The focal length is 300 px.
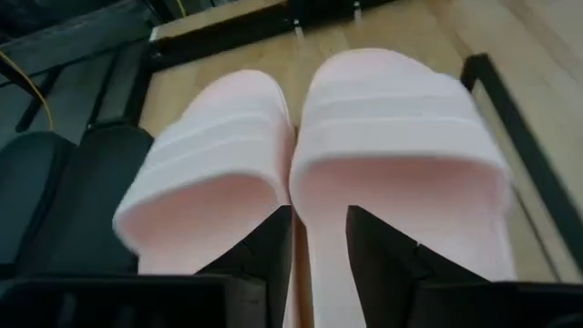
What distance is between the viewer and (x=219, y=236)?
0.528ft

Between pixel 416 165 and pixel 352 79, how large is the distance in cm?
7.2

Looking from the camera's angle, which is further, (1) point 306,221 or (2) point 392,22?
(2) point 392,22

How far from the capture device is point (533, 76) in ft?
1.225

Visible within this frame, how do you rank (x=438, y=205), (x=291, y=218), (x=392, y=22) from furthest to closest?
(x=392, y=22), (x=438, y=205), (x=291, y=218)

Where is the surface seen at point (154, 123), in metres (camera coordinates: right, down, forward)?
(-0.239, -0.074, 0.502)

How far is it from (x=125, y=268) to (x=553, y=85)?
48.6 centimetres

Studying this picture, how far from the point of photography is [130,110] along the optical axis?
20.21 inches

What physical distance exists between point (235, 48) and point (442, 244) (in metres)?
0.538

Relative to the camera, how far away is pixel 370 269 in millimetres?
88

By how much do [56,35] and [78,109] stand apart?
5.378ft

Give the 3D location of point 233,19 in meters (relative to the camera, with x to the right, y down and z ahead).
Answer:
(-0.123, -0.298, 0.593)

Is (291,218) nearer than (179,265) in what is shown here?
Yes

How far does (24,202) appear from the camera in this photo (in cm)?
21.3

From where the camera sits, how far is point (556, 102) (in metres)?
0.349

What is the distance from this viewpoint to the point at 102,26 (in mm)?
2829

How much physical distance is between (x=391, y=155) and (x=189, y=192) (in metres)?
0.095

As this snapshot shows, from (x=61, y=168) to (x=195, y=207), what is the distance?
6.04 inches

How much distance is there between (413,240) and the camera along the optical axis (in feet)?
0.251

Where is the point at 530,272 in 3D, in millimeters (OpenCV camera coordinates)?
(215, 96, 265)

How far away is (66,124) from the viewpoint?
2015 millimetres

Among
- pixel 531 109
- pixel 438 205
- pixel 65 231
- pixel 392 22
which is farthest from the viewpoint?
pixel 392 22

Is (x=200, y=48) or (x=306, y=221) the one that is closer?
(x=306, y=221)
